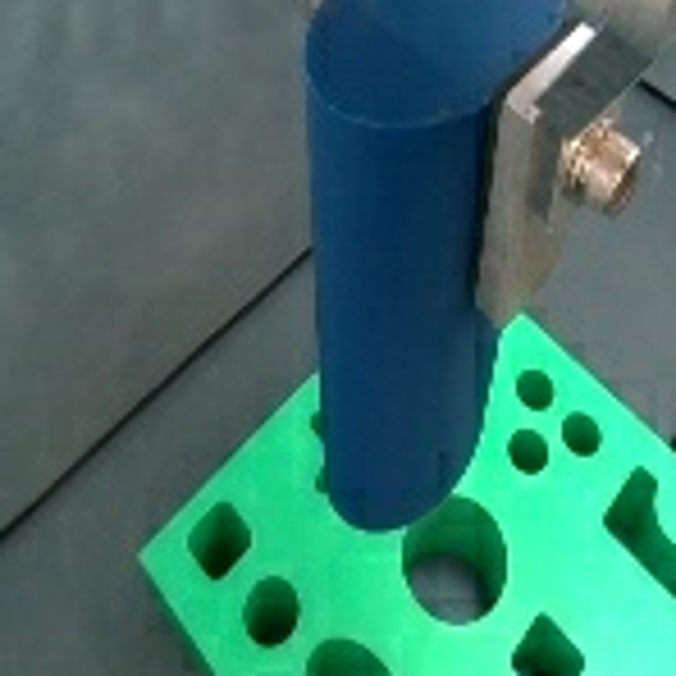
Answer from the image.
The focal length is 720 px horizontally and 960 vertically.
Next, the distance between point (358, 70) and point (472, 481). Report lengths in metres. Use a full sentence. The actual distance between point (358, 70) and point (472, 481) is close to 0.274 m.
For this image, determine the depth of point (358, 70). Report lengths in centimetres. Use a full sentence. Point (358, 70) has a depth from the camera of 12.1 cm.
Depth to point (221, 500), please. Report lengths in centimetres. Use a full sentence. Point (221, 500) has a depth from the camera of 37.1 cm.
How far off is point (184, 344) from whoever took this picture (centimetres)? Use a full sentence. The z-distance from the camera to point (184, 344) is 47.4 cm.
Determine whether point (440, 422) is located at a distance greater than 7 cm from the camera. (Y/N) Y.
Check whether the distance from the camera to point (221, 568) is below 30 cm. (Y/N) N.
